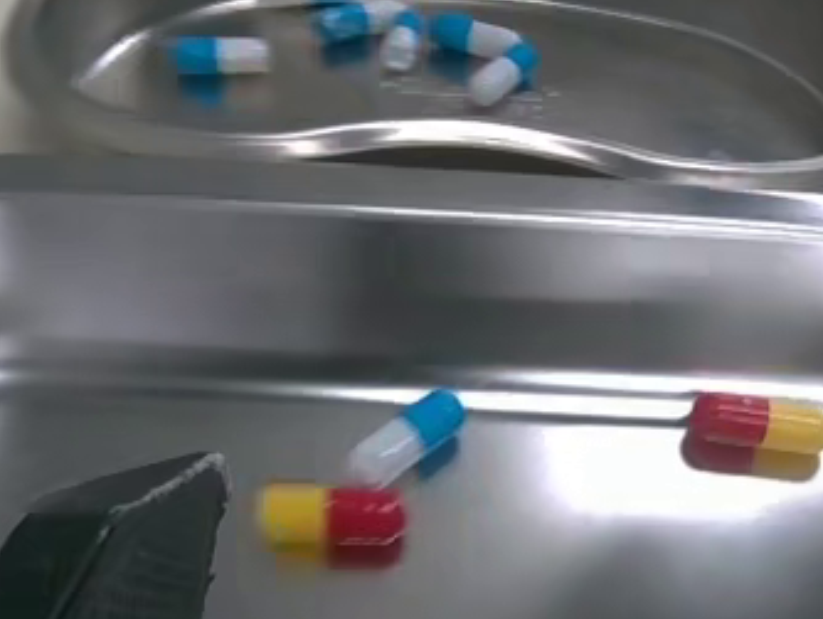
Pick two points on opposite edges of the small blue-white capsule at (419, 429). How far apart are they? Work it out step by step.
Physical size: about 2.0 cm
Edge pixels: (354, 478), (459, 400)
Size in the image = sqrt((459 - 354)^2 + (478 - 400)^2) = 131 px
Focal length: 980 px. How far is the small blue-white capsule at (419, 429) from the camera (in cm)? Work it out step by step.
Distance = focal length * physical size / size in the image = 980 * 2.0 / 131 = 15.0 cm
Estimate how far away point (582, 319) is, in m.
0.155
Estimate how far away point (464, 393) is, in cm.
15.4
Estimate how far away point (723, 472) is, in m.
0.148
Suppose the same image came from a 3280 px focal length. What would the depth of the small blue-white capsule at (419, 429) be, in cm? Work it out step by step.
Distance = focal length * physical size / size in the image = 3280 * 2.0 / 131 = 50.1 cm
